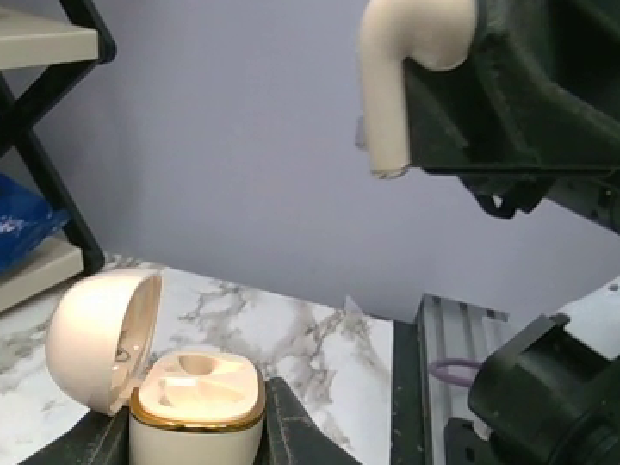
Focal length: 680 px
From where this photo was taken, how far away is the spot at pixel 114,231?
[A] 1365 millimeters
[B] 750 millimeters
[B]
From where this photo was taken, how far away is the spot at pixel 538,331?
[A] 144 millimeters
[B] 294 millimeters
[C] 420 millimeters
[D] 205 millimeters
[C]
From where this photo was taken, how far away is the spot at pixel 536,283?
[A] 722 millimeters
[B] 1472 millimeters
[A]
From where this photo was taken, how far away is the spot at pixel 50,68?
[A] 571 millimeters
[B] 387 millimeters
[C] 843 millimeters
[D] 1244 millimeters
[A]
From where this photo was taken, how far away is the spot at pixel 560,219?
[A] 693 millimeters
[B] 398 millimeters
[A]
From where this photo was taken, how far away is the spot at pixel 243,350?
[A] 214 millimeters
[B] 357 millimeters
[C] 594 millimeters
[C]
